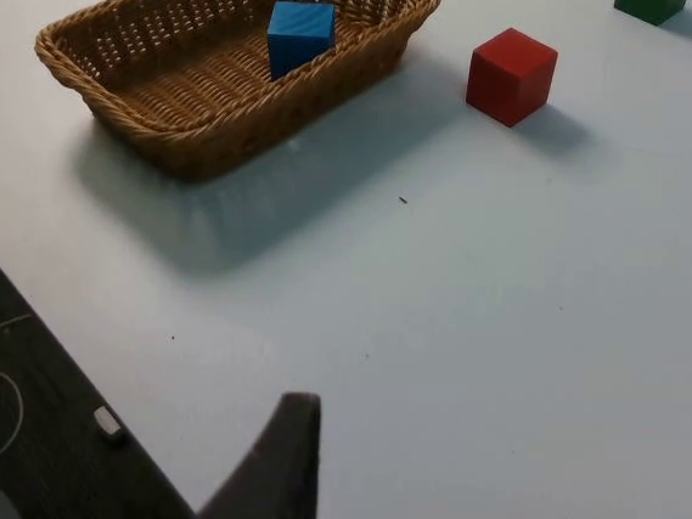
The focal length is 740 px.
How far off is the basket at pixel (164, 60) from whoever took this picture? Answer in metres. 0.654 m
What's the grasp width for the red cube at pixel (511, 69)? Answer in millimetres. 73 mm
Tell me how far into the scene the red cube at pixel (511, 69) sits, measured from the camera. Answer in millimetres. 575 mm
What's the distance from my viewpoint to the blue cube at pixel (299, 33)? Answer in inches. 23.1 in
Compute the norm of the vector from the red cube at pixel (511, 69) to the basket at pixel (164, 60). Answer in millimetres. 299 mm
